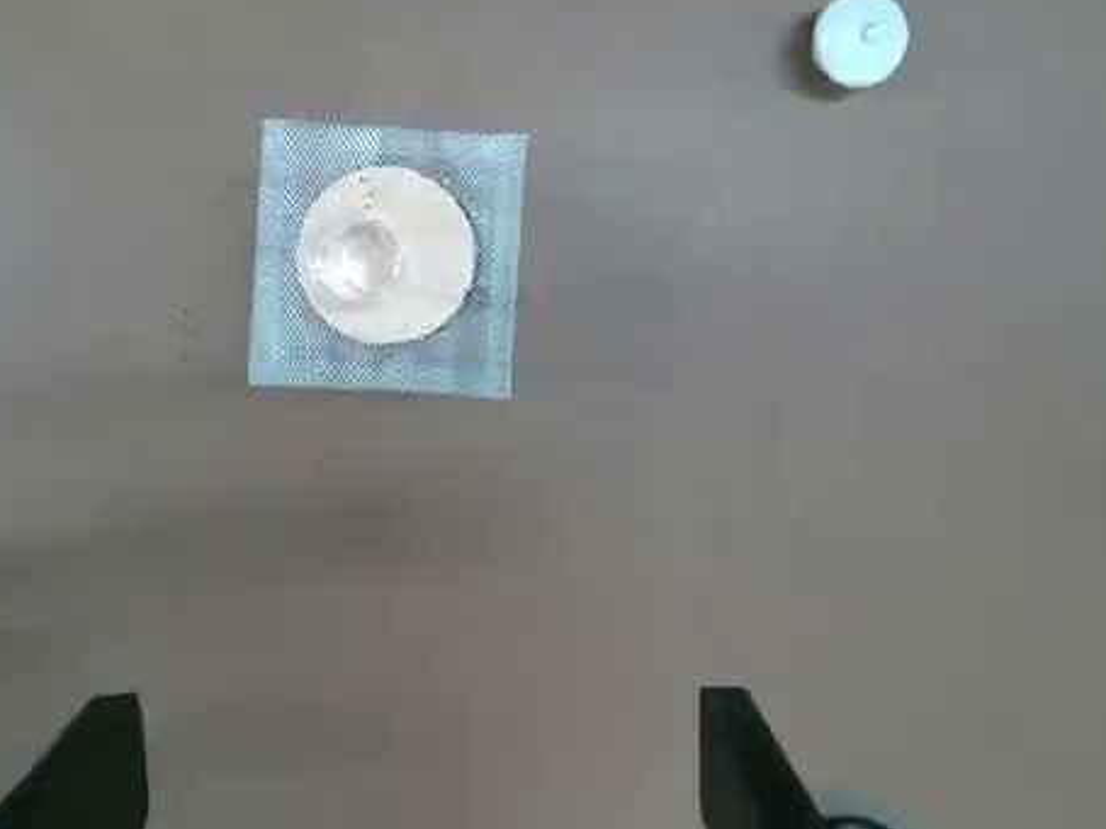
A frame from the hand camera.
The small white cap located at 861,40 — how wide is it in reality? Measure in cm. 5.4
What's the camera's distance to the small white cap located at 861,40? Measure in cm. 51.8
